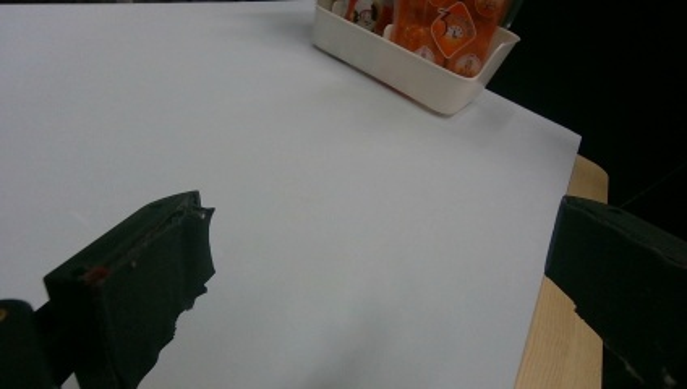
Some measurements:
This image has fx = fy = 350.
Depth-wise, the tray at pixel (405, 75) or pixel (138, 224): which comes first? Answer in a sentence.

Between pixel (138, 224) and the tray at pixel (405, 75), the nearer to the camera turns out to be pixel (138, 224).

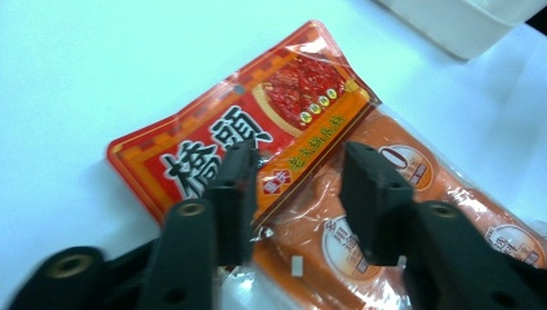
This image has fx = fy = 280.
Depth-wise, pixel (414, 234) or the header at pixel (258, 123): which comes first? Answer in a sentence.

Between the header at pixel (258, 123) and pixel (414, 234), the nearer to the camera turns out to be pixel (414, 234).

